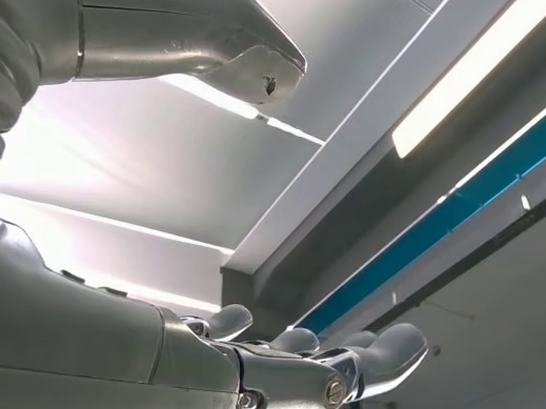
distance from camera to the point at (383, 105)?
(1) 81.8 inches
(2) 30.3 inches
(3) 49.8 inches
(1)
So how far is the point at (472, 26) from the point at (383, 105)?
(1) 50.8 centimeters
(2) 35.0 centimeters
(1)
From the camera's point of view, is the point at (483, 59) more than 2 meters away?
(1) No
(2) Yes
(1)
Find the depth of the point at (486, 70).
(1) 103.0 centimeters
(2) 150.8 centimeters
(2)
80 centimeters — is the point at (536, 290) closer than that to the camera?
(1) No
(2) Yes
(1)
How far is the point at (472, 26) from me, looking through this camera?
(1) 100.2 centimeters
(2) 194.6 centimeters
(2)
